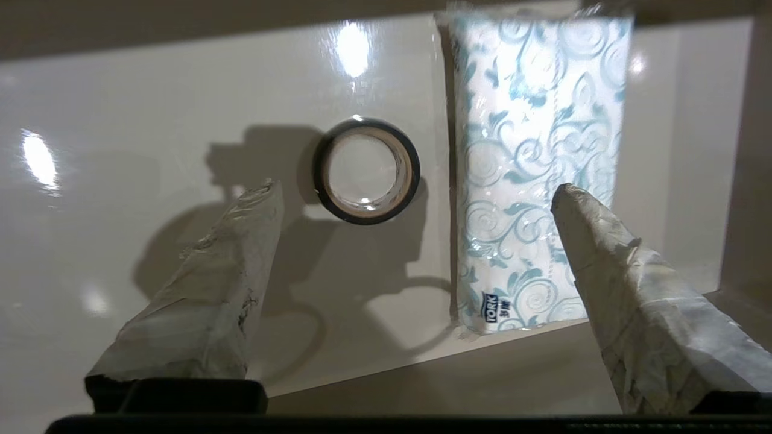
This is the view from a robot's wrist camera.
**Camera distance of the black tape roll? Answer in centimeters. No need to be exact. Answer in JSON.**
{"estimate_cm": 26}

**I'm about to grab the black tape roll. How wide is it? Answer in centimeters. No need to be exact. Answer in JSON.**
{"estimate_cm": 7}

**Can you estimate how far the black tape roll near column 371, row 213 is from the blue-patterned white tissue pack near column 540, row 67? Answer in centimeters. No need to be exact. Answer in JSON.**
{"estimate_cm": 13}

